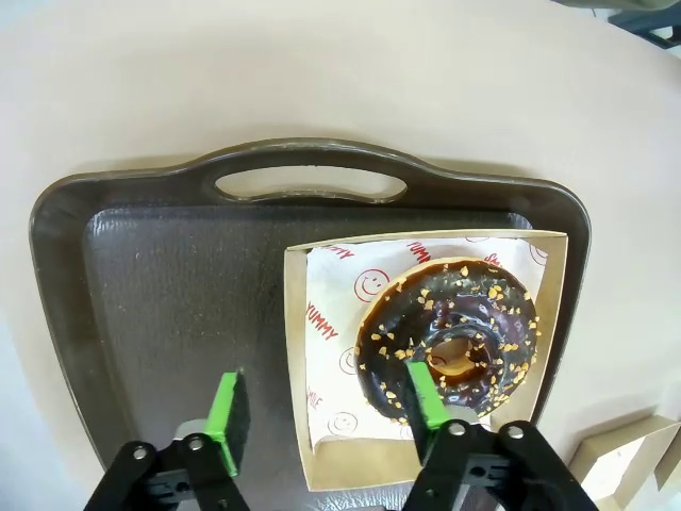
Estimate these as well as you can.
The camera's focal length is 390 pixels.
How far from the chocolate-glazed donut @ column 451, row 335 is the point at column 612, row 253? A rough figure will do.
15 centimetres
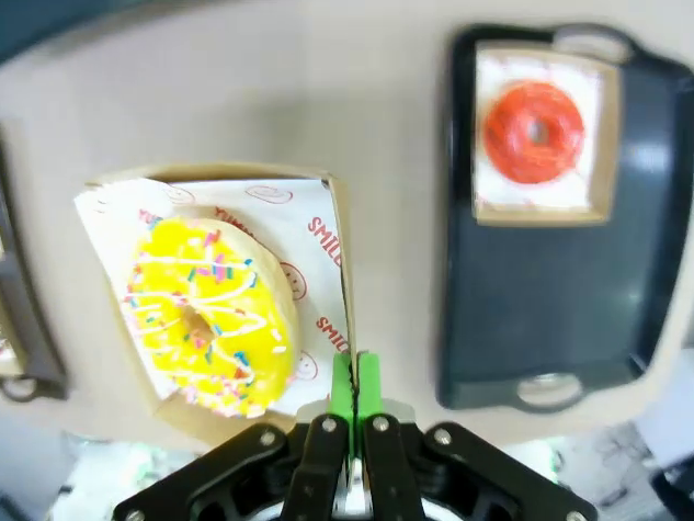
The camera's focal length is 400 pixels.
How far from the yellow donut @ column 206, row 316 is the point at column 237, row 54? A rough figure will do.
25 centimetres
